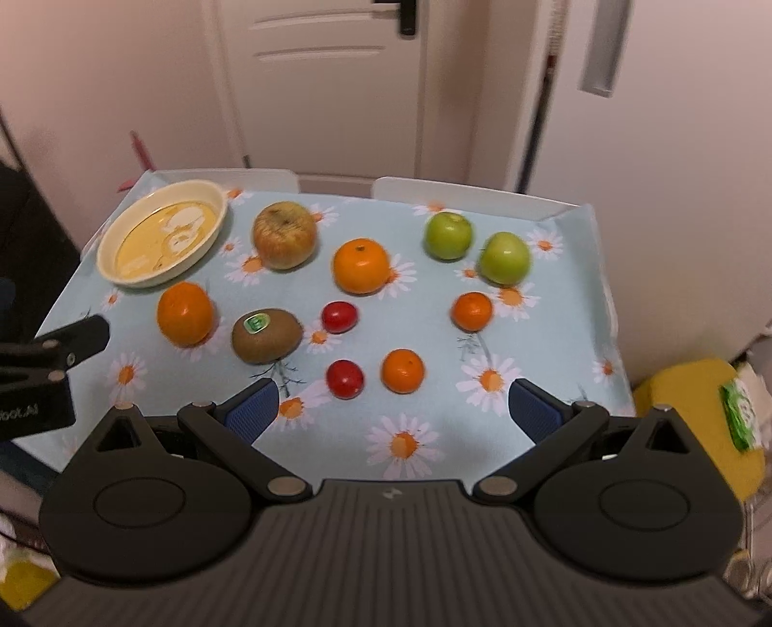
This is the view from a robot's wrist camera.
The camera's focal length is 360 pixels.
Question: If a push sent the brownish apple sliding away from the smaller orange at (473, 307), which direction would it head from the camera's viewpoint, right or left?
Answer: left

Question: Comparing the small red fruit at (344, 377) with the brownish apple, is it an error to call the small red fruit at (344, 377) the larger one?
Answer: yes

Question: If the photo were cut vertically halfway between the smaller orange at (473, 307) and the small red fruit at (344, 377), would the small red fruit at (344, 377) be on the right or left piece?
Answer: left

Question: With a close-up lens at one fixed working distance, which of the smaller orange at (473, 307) or the brownish apple would take more scanning to image completely?
Answer: the brownish apple

